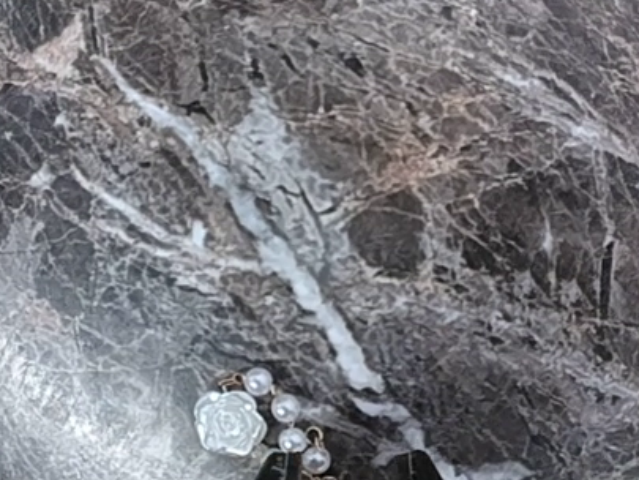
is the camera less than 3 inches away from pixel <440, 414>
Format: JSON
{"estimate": false}

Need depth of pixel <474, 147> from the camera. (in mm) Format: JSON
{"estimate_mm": 107}

